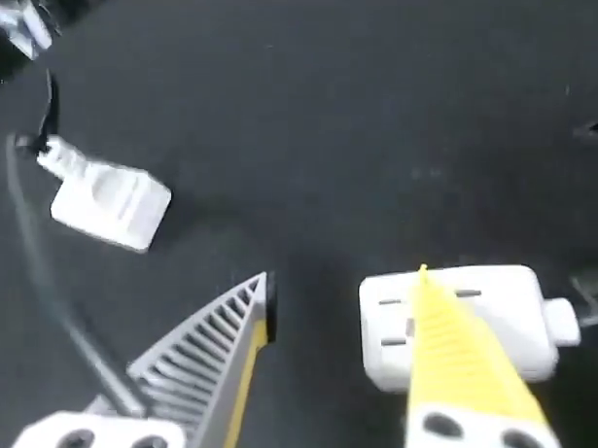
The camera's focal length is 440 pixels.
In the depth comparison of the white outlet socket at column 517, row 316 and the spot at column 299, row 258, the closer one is the white outlet socket at column 517, row 316.
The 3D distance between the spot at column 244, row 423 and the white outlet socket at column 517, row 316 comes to 9.2cm.
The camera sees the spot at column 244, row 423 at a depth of 14.8cm.
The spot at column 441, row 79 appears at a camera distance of 18.8cm.
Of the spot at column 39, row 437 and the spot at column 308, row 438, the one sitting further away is the spot at column 308, row 438.
